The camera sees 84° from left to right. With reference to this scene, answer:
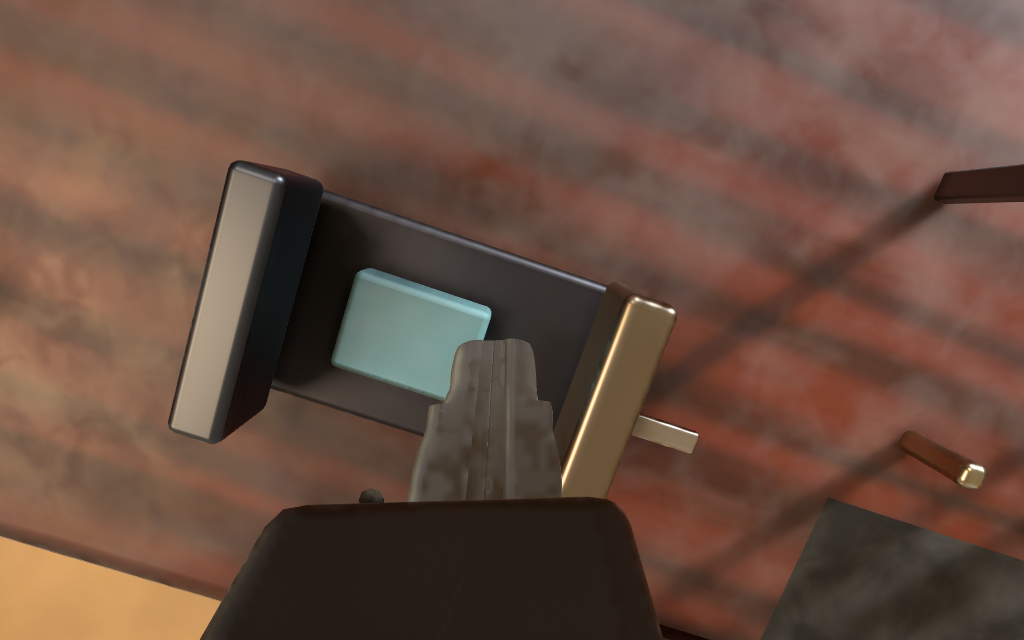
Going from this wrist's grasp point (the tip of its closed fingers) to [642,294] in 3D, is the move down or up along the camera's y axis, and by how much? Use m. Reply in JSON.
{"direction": "up", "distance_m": 0.025}

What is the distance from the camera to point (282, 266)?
268 millimetres

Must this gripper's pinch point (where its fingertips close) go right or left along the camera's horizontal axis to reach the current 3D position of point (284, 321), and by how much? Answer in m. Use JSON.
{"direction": "left", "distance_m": 0.114}

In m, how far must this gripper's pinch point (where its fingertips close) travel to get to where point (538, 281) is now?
0.153

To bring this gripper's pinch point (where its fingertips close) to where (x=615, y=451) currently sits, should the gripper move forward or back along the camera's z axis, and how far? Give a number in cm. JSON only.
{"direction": "forward", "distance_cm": 9.3}

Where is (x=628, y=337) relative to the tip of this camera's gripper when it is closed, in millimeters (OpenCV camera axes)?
(56, -6, 83)

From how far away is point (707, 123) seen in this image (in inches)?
12.05

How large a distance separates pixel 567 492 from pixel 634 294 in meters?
0.097

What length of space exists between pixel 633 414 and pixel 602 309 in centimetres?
5.8

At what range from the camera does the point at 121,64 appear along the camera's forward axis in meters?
0.302

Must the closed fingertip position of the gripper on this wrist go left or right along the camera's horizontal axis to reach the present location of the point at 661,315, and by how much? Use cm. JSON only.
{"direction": "right", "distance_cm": 7.1}

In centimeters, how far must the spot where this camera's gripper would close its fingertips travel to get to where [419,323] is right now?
14.0

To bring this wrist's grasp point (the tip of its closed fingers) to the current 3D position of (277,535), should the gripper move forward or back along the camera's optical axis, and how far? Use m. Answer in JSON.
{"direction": "back", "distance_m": 0.122}

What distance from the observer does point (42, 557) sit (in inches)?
48.37

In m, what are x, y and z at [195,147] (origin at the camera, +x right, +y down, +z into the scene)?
(-0.173, -0.094, 0.310)

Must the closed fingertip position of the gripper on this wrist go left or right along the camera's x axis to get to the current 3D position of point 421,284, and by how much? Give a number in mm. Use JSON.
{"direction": "left", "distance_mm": 46}

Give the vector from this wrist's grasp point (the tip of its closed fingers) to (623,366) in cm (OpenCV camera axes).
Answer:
(5.5, 0.7, 8.5)

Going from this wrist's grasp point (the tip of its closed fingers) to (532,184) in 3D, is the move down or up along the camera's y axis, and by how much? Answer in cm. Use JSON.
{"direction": "up", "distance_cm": 8.8}

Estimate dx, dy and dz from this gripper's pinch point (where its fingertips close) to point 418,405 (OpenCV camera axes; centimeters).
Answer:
(-4.9, 3.6, 16.1)

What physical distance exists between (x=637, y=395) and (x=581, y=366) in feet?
0.147
